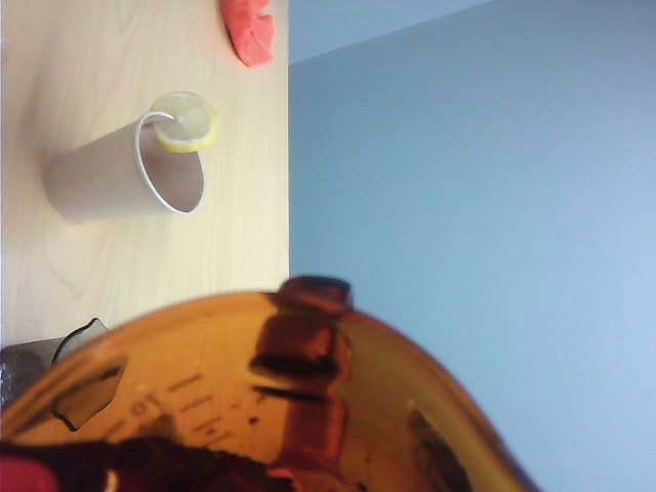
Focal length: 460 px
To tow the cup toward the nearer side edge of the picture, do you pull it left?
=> yes
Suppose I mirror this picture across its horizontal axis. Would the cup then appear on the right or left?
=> left
